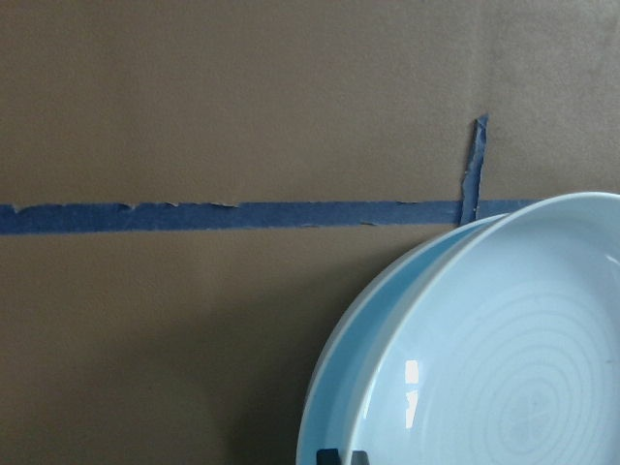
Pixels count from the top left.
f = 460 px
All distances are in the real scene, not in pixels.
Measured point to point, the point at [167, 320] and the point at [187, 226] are 35 millimeters apart.
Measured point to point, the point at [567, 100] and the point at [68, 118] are 202 millimeters apart.
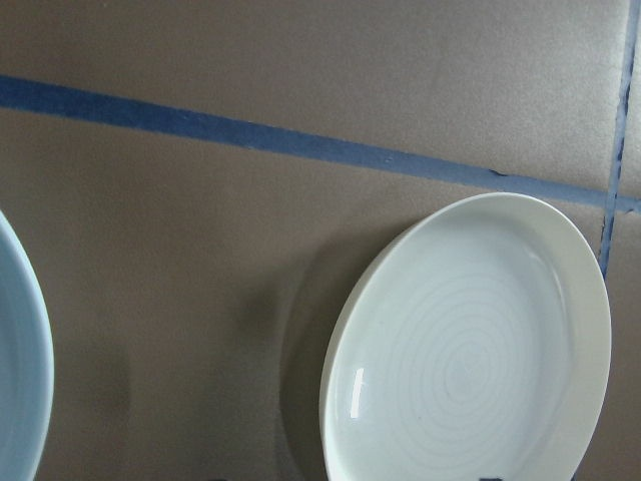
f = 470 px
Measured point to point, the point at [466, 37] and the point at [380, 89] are 58 millimeters apart.
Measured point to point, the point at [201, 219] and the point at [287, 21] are 87 millimeters apart.
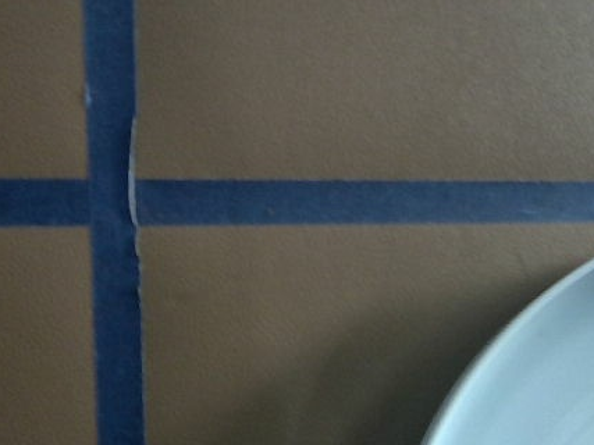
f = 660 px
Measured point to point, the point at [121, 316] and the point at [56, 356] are 18 millimeters apart.
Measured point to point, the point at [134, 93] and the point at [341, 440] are 104 millimeters apart.
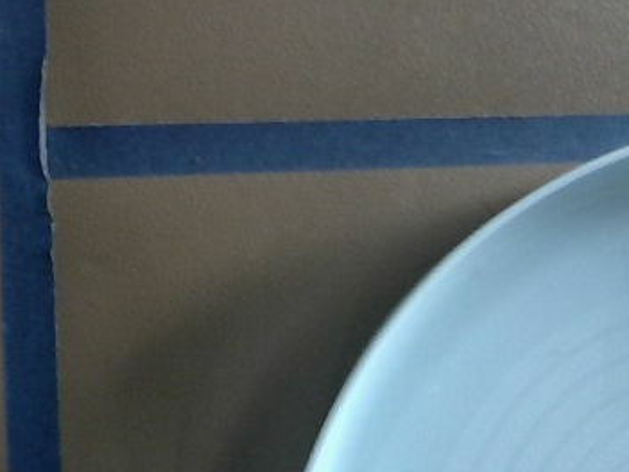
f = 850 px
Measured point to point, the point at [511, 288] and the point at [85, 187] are 92 millimeters apart.
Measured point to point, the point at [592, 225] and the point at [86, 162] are 108 millimeters apart.
